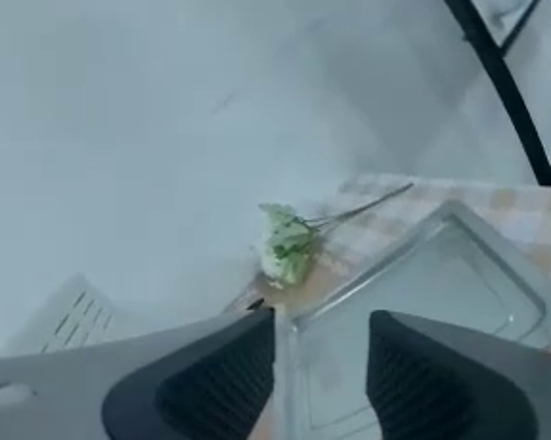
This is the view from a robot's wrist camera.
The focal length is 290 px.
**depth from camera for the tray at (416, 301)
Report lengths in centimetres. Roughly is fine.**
~29 centimetres.

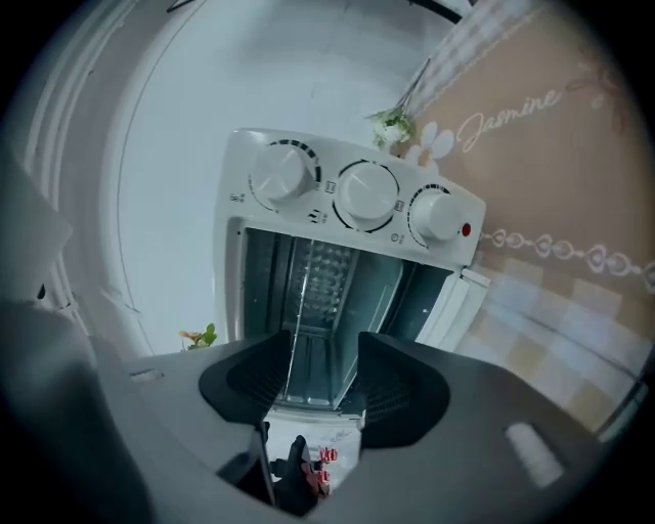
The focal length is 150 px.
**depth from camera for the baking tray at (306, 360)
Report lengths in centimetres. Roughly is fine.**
~33 centimetres.

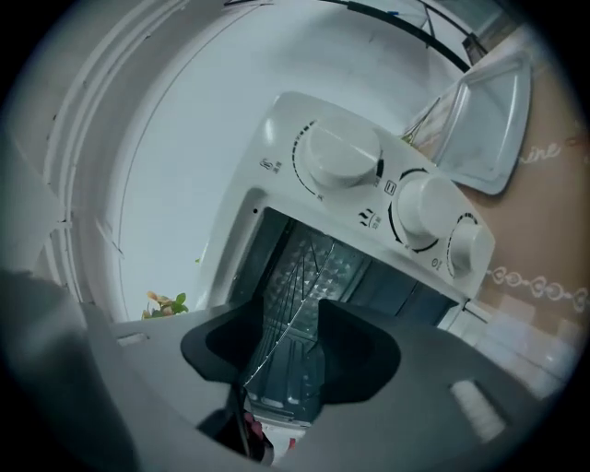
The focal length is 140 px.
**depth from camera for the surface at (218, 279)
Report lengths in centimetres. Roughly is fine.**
~9 centimetres.

